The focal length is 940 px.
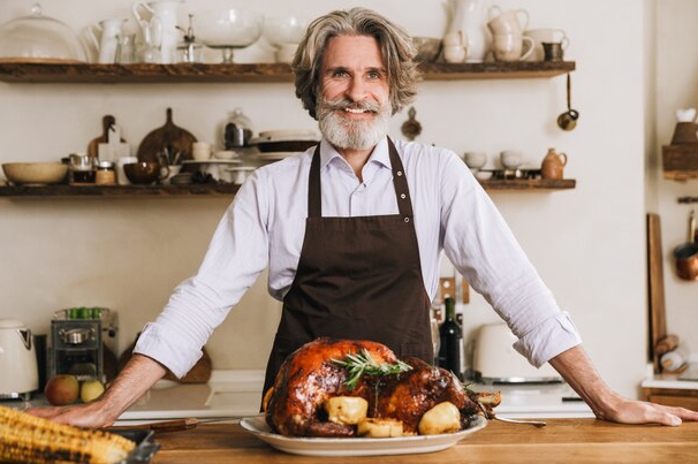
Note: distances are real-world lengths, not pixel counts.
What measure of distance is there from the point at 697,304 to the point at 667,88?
3.16 ft

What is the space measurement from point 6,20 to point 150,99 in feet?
2.20

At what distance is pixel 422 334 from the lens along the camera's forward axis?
2399 mm

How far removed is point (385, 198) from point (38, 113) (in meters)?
2.02

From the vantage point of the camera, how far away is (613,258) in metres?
3.94

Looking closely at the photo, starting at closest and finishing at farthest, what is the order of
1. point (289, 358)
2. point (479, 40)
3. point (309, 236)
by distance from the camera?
point (289, 358) < point (309, 236) < point (479, 40)

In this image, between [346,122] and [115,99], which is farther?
[115,99]

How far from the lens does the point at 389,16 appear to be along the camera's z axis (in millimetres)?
3909

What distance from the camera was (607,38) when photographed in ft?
12.8

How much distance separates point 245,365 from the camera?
12.9ft

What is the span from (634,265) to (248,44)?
182 centimetres

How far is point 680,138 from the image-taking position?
3.90 metres

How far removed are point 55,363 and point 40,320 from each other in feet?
1.11

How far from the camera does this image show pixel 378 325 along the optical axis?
7.69ft

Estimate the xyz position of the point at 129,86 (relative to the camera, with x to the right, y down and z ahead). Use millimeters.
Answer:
(-906, -599, 3897)

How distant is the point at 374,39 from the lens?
97.7 inches

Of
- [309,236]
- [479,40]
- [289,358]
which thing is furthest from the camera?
[479,40]

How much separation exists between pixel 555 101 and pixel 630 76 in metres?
0.32

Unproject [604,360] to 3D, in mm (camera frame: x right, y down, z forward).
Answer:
(1056, 534, 3914)

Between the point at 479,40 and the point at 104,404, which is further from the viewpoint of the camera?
the point at 479,40

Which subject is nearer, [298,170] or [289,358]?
[289,358]

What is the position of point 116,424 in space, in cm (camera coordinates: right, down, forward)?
(-84, 70, 343)

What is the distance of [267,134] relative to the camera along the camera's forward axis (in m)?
3.71
